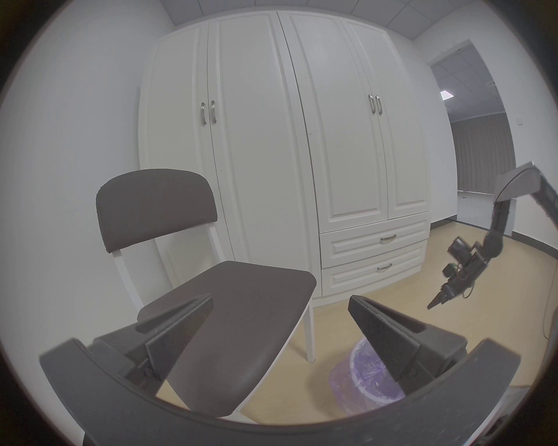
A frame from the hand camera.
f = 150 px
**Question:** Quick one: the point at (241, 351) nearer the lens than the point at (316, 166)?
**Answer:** Yes

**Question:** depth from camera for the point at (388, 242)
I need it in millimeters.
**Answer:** Looks like 710mm.

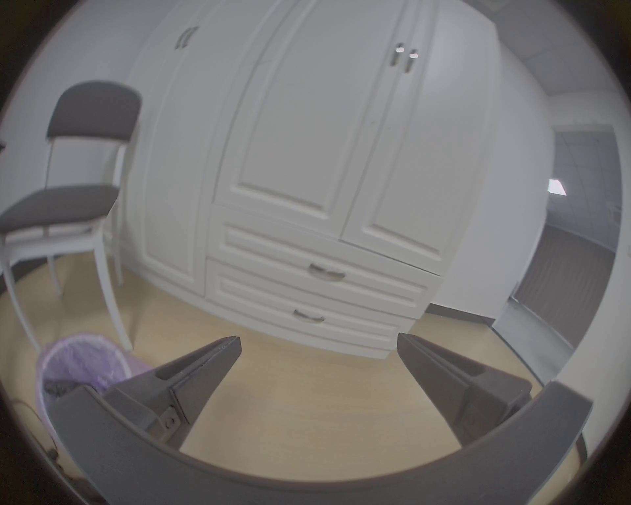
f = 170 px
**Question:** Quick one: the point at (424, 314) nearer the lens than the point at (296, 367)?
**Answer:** No

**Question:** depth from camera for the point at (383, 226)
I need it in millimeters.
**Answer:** Looks like 465mm.

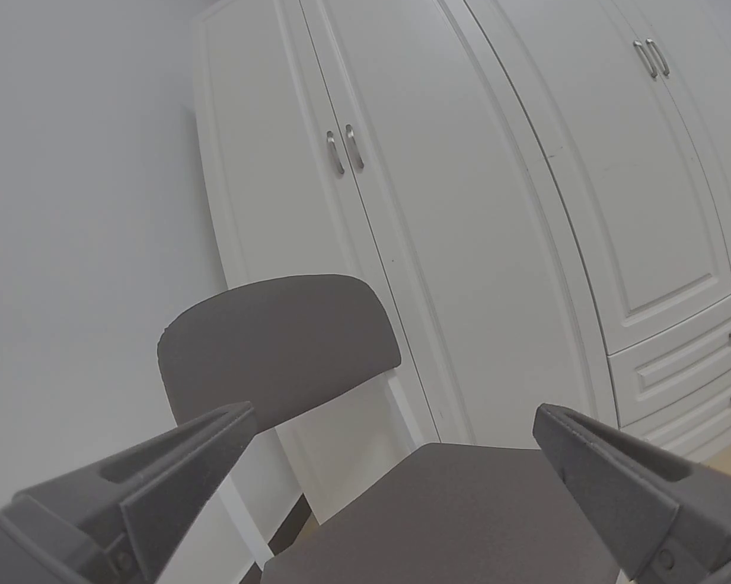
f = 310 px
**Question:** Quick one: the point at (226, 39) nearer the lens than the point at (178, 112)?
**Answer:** Yes

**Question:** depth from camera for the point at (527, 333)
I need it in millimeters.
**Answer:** Looks like 576mm.

